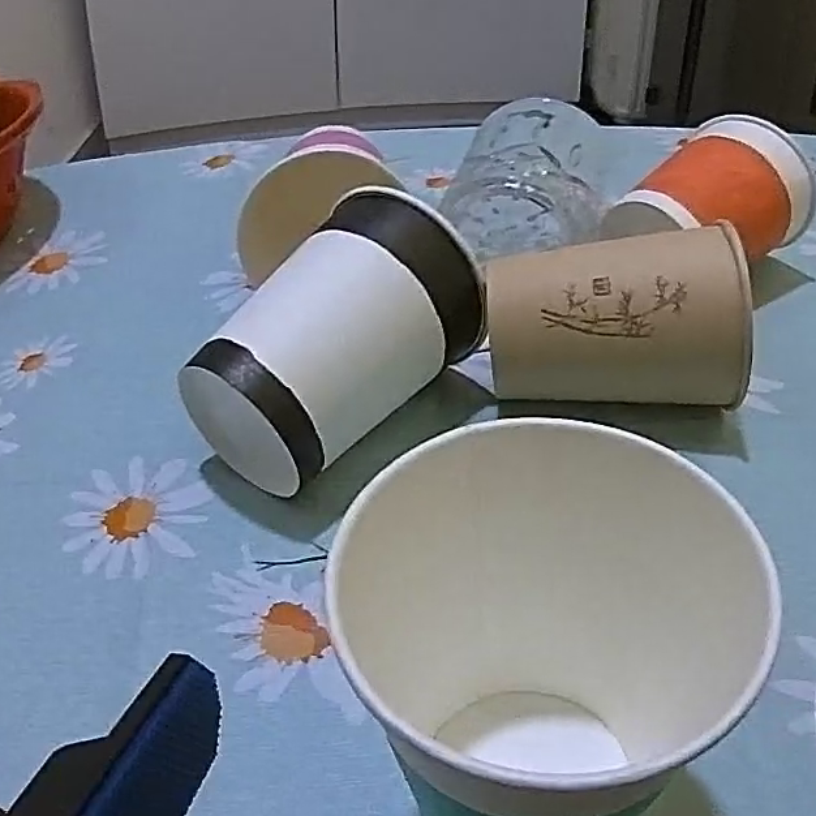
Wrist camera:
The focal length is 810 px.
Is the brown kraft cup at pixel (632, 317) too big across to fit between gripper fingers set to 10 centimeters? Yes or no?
No.

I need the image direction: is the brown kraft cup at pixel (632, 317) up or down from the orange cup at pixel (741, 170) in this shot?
Down.

